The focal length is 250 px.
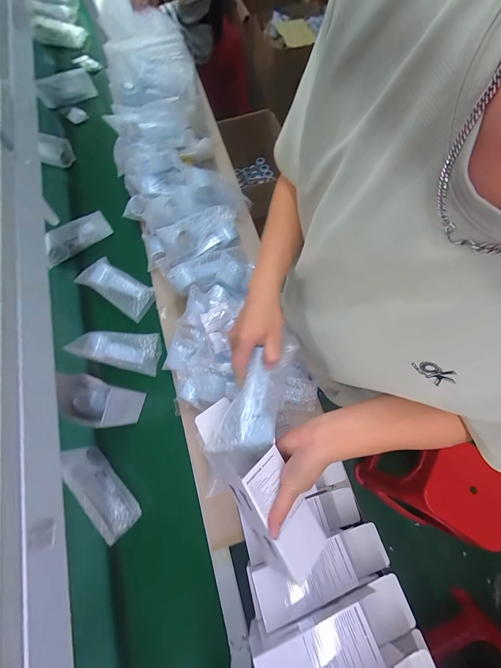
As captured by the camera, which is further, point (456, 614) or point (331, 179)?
point (456, 614)

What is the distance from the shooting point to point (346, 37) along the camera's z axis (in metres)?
0.177

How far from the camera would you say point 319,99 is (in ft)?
0.690

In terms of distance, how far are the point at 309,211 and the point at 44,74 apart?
4.583 feet

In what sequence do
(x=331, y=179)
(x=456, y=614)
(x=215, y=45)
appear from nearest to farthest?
(x=331, y=179), (x=456, y=614), (x=215, y=45)

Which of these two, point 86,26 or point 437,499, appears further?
point 86,26

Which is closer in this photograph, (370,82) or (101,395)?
(370,82)

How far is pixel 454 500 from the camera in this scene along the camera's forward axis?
85.6 cm

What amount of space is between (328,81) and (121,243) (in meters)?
0.794

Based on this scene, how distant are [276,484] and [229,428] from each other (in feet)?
0.328

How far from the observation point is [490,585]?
114.3 centimetres

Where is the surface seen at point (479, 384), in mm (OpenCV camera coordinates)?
(200, 44, 217)

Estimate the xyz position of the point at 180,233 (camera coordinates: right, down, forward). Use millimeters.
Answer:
(-166, -239, 589)

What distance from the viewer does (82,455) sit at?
56.2 cm

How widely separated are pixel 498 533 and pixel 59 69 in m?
2.251

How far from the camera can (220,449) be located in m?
0.338

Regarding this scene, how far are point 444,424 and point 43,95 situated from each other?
1589 millimetres

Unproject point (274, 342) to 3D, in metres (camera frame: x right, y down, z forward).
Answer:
(0.034, 0.012, 0.345)

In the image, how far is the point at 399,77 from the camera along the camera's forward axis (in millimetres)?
164

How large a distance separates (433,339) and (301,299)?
0.224 m

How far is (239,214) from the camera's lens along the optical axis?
0.778 metres

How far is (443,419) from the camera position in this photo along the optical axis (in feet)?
1.039

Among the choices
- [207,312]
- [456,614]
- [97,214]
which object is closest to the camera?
[207,312]
